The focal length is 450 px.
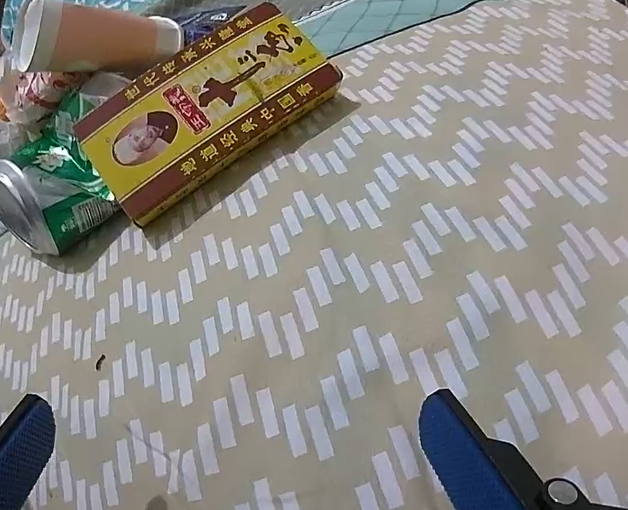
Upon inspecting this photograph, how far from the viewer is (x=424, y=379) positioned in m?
0.126

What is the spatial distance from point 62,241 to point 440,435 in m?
0.191

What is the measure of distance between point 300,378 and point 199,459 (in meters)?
0.042

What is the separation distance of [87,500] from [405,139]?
194mm

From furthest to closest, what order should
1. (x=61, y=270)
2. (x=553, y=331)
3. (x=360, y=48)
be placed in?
(x=360, y=48) → (x=61, y=270) → (x=553, y=331)

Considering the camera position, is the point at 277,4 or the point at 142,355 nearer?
the point at 142,355

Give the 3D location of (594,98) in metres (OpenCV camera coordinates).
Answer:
(0.138, -0.075, 0.175)

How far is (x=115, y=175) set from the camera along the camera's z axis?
18.4 cm

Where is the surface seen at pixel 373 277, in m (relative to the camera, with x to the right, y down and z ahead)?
(0.021, 0.007, 0.152)

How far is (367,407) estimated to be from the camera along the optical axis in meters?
0.125

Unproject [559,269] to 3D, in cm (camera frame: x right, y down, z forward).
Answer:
(8.3, 0.3, 13.3)

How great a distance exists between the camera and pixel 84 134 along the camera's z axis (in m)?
0.184

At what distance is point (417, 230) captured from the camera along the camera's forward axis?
159 mm

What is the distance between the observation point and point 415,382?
0.126 meters

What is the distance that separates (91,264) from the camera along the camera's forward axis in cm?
20.2

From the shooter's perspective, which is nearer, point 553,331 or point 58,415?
point 553,331

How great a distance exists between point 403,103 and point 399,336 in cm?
12.3

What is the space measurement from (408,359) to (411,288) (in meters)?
0.025

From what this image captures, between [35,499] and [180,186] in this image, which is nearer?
[35,499]

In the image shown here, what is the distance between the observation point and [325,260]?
0.162 m

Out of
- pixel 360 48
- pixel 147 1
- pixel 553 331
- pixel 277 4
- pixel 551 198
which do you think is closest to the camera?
pixel 553 331

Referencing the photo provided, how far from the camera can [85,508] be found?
0.405 ft

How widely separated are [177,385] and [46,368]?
7.4 cm
